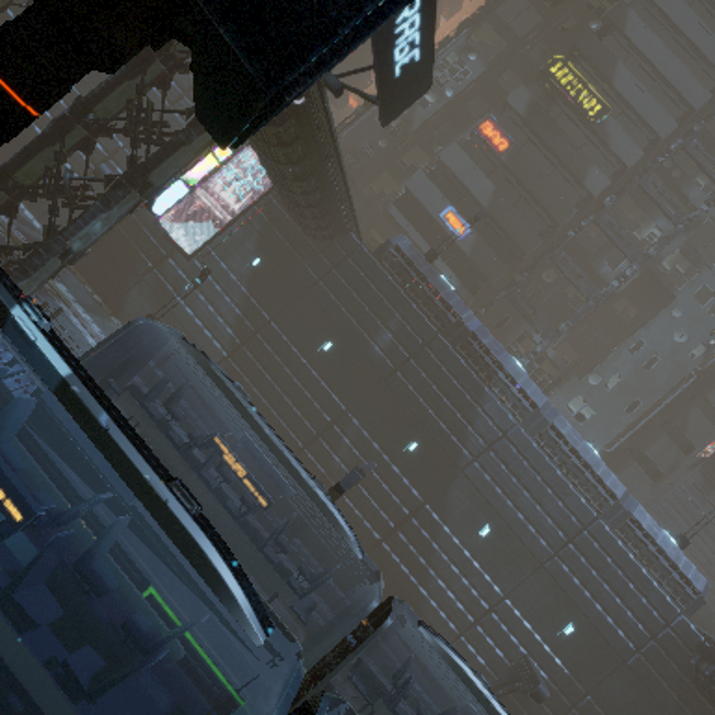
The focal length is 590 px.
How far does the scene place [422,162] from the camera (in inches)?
1744

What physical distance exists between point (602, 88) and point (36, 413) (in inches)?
1628

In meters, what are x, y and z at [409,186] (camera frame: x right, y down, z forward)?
(3.66, -11.36, 40.90)

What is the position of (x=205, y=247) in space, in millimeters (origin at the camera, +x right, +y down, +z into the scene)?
(-7625, -5454, 31441)

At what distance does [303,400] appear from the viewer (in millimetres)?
29877

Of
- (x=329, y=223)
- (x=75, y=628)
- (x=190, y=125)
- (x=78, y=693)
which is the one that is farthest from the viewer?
(x=329, y=223)

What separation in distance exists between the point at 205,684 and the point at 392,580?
18056mm

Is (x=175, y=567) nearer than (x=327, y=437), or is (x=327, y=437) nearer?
(x=175, y=567)

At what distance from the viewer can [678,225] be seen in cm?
3961

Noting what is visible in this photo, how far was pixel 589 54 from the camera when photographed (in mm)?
40945

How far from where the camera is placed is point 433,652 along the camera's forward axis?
27.8 meters

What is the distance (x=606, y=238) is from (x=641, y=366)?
9529 millimetres

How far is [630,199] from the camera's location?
42460 millimetres

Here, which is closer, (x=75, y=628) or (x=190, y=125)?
(x=75, y=628)

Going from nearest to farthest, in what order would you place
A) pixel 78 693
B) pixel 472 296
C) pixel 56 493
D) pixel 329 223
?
1. pixel 78 693
2. pixel 56 493
3. pixel 329 223
4. pixel 472 296

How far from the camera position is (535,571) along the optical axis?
2789cm

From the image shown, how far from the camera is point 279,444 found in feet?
43.4

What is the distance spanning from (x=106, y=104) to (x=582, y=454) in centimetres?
2442

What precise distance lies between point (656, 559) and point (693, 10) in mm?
37098

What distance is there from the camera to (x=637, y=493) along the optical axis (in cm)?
4090

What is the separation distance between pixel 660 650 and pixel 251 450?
943 inches

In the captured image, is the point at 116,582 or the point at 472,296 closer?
the point at 116,582

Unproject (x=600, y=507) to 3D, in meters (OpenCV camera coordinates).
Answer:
(12.18, 7.54, 28.35)
